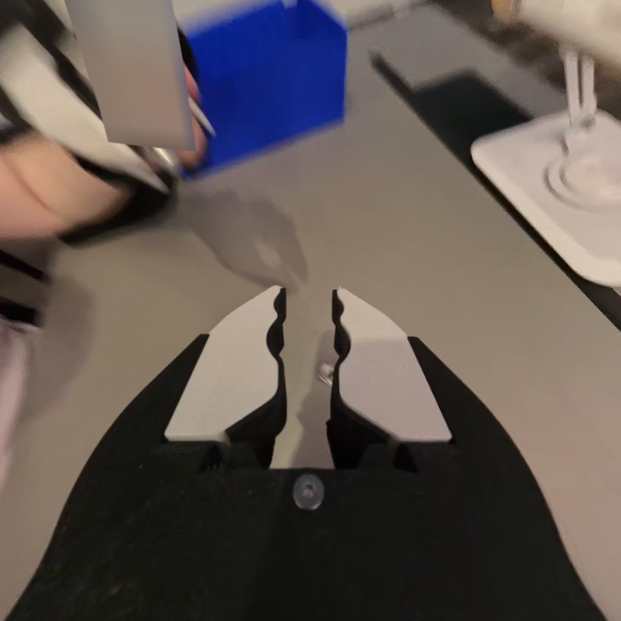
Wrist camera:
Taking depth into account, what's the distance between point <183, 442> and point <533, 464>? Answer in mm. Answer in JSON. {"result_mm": 246}
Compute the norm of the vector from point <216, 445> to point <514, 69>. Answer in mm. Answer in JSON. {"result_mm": 617}
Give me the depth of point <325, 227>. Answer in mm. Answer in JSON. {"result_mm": 323}
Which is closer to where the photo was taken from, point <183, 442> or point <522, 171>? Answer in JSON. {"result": "point <183, 442>"}
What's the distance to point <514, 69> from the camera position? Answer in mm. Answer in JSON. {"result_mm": 396}
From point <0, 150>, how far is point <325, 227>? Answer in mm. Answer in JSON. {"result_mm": 398}
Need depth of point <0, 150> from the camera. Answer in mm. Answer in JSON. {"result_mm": 310}
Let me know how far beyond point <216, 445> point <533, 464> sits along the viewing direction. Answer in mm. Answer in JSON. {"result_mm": 130}
